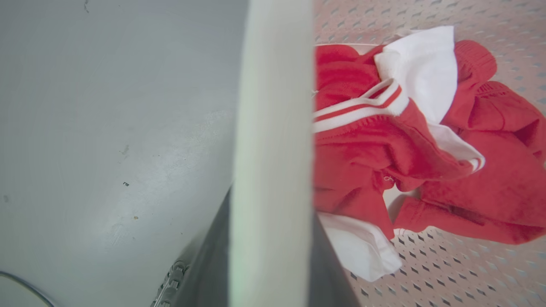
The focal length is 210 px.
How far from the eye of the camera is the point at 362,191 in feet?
0.576

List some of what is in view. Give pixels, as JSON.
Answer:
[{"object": "white handle", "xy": [273, 106]}]

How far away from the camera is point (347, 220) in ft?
0.575
